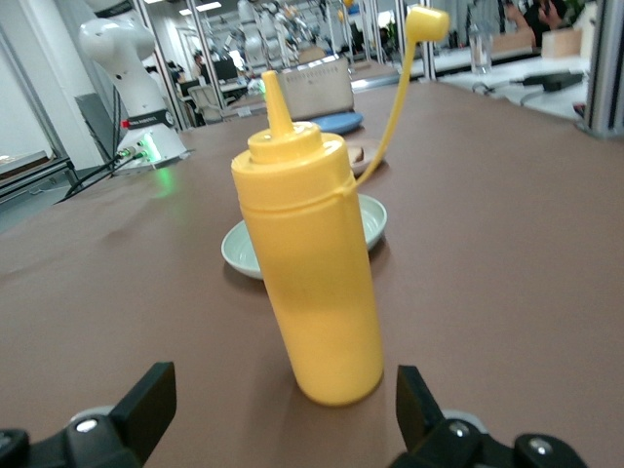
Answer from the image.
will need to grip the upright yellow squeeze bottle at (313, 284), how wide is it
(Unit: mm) 59 mm
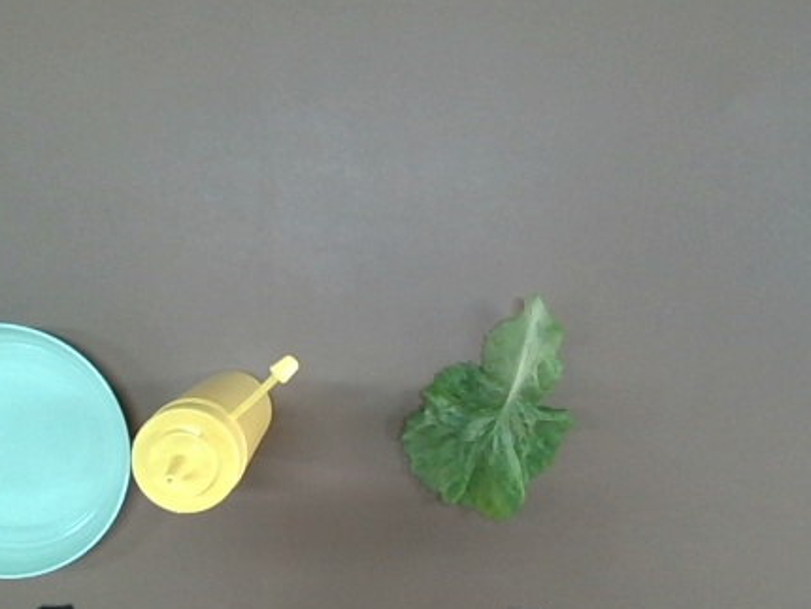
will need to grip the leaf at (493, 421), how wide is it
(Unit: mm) 109 mm
